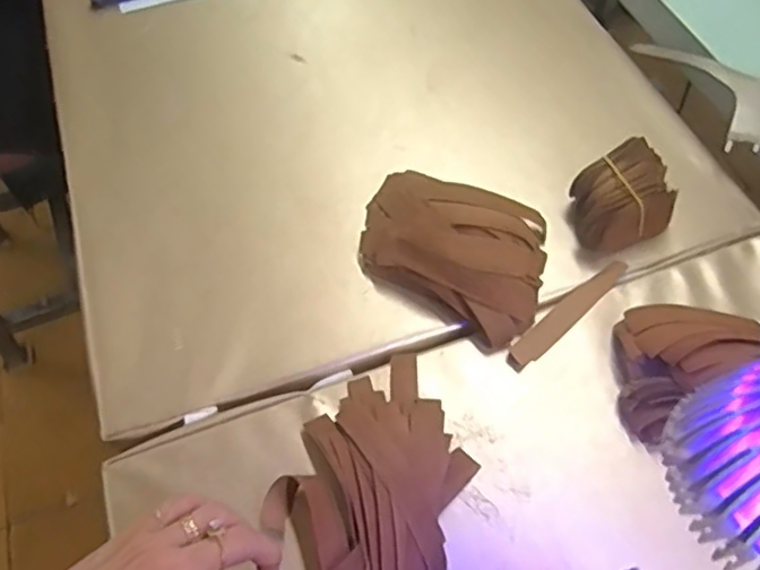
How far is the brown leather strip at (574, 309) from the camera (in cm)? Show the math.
Edges: (509, 365), (623, 262)
Real size: about 11.2 cm
Apparent size = sqrt((623 - 509)^2 + (365 - 262)^2) = 154 px
Focal length: about 680 px
Depth = focal length * real size / apparent size = 680 * 11.2 / 154 = 49.5 cm
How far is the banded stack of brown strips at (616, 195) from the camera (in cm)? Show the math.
Edges: (575, 235), (677, 191)
Real size: about 8.5 cm
Apparent size = sqrt((677 - 575)^2 + (235 - 191)^2) = 111 px
Depth = focal length * real size / apparent size = 680 * 8.5 / 111 = 52.1 cm
